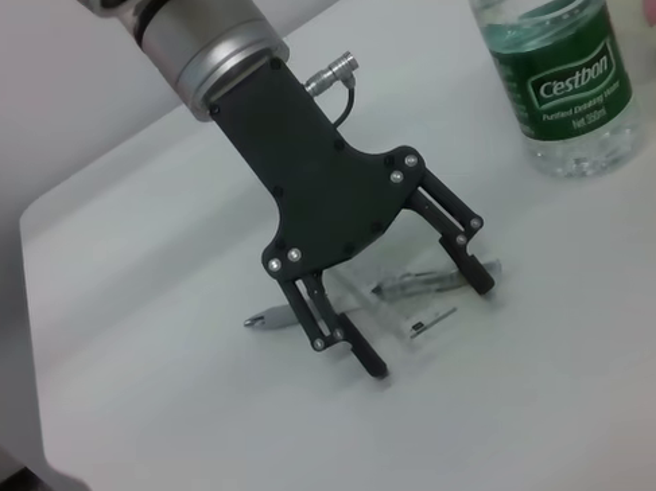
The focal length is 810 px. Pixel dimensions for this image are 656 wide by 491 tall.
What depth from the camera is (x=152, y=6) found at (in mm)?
340

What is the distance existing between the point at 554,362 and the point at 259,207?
0.933ft

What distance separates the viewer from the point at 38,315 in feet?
2.004

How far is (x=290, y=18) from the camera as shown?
0.833 meters

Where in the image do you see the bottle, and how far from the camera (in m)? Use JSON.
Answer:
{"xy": [563, 54], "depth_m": 0.380}

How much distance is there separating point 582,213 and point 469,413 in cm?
12.7

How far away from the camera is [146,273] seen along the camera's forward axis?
0.580m

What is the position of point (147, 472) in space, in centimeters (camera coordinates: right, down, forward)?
(-9.1, 11.5, 41.8)

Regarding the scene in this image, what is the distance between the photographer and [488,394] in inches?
13.68

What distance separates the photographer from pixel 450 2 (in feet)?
2.278

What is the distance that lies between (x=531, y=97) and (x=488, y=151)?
9.5 cm

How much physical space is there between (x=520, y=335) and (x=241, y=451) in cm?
14.4

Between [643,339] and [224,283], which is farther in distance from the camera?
[224,283]

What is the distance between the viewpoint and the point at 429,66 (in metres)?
0.620

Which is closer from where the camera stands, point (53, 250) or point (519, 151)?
point (519, 151)

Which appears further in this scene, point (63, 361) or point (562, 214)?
point (63, 361)

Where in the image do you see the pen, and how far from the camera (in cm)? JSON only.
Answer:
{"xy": [426, 280], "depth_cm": 42.0}

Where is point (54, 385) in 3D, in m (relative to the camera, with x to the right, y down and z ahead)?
(-0.172, 0.088, 0.525)

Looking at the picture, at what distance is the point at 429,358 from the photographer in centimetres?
38.2
